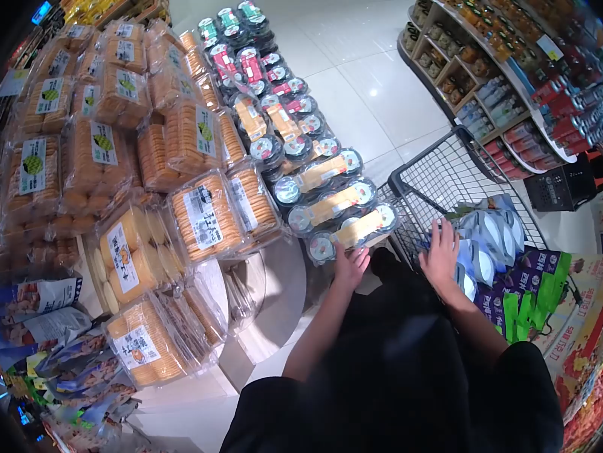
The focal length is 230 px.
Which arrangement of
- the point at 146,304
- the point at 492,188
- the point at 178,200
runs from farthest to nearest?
1. the point at 492,188
2. the point at 178,200
3. the point at 146,304

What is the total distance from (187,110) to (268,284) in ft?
1.979

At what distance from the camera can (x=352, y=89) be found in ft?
4.309

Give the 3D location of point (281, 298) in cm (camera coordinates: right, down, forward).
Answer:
(-7.1, 24.8, 77.8)

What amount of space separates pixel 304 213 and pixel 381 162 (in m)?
0.937

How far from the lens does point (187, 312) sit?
381mm

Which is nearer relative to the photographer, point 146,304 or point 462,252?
point 146,304

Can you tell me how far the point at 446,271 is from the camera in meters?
0.452

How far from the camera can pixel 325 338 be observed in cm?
41.1

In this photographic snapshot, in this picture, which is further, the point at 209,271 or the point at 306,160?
the point at 306,160

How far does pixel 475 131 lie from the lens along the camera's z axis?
3.517ft

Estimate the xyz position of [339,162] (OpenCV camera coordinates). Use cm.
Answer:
(10.2, -17.4, 61.3)

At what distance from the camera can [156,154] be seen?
1.244 ft

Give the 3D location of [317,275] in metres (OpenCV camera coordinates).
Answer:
(0.080, 0.245, 1.144)

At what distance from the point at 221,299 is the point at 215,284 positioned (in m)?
0.033

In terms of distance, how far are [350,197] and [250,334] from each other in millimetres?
598

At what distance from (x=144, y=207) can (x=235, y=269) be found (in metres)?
0.418

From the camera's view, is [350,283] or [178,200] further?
[350,283]

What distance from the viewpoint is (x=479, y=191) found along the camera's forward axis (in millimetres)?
671

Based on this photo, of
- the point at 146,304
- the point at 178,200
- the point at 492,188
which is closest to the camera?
the point at 146,304

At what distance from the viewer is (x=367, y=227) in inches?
23.77

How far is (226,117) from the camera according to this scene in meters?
0.500

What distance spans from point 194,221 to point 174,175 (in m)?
0.112
